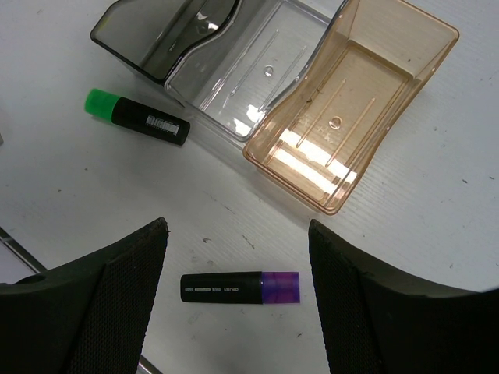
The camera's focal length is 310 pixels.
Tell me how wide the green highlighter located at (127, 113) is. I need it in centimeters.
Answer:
~2.4 cm
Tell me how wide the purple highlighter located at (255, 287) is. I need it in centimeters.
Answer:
~2.6 cm
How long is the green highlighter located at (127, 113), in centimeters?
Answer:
~10.6 cm
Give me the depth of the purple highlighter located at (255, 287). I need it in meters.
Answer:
~0.258 m
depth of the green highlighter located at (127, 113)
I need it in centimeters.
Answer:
~28.9 cm
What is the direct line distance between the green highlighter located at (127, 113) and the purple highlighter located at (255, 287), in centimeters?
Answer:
~20.0 cm
